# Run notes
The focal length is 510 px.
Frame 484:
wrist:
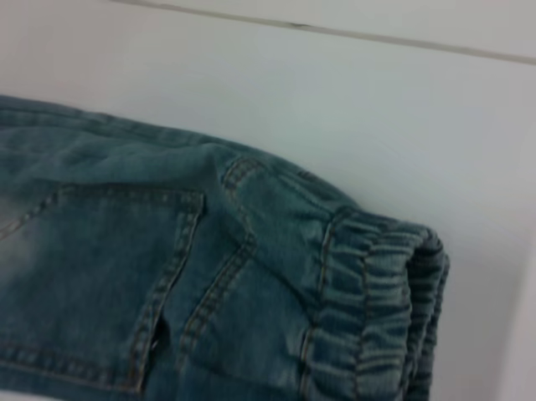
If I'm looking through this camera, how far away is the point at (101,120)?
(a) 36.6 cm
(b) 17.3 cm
(a) 36.6 cm
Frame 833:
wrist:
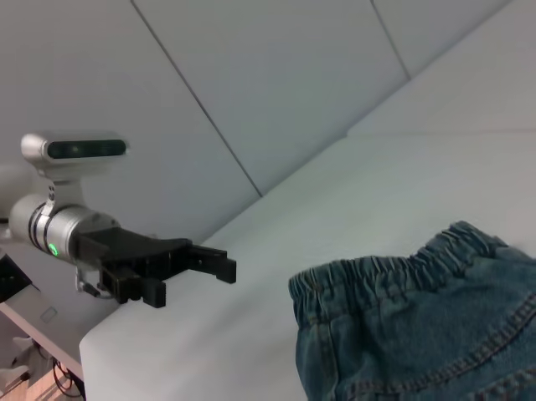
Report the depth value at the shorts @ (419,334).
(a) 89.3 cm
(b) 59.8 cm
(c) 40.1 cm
(c) 40.1 cm
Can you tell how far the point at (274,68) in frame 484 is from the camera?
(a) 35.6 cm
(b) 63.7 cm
(a) 35.6 cm
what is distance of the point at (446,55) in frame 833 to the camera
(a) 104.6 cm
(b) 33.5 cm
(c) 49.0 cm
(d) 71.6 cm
(a) 104.6 cm
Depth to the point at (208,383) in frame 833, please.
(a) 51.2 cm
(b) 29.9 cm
(a) 51.2 cm
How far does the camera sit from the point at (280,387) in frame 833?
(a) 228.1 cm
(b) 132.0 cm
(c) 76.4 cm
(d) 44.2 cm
(d) 44.2 cm
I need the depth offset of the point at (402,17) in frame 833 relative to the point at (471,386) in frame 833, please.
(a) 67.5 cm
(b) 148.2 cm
(a) 67.5 cm
